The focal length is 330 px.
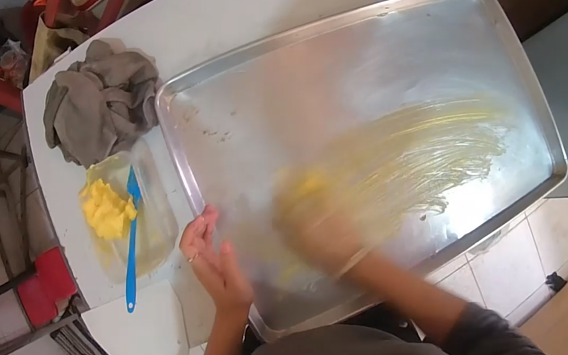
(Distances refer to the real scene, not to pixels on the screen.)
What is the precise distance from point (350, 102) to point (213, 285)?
0.997 feet

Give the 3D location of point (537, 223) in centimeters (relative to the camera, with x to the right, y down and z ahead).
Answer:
(121.8, 23.8, 121.5)

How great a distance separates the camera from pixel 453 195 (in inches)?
17.74

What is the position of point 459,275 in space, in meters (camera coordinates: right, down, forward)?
(0.746, 0.436, 1.218)

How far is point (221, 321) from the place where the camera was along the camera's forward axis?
0.363 meters

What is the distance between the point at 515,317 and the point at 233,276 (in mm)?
1477

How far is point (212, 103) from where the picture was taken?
1.460 ft

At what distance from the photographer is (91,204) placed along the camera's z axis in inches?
15.66

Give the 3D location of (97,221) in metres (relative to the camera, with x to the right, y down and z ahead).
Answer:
(-0.252, 0.059, 0.383)

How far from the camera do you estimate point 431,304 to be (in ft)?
1.073

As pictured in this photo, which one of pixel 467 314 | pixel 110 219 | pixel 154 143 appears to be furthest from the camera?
pixel 154 143

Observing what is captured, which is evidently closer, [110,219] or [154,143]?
[110,219]

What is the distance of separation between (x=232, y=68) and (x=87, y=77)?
0.679 feet

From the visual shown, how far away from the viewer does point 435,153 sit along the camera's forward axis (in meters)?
0.446

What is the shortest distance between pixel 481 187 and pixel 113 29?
0.664 m

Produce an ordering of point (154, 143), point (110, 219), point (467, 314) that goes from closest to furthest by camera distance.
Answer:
point (467, 314) < point (110, 219) < point (154, 143)

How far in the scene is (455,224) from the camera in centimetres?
44.4

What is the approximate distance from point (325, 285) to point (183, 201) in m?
0.226

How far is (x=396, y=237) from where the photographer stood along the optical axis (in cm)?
43.9

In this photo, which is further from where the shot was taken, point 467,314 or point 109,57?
point 109,57

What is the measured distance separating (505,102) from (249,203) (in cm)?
45.5

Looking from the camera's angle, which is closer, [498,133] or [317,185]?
[317,185]

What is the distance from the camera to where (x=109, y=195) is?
40.9 cm
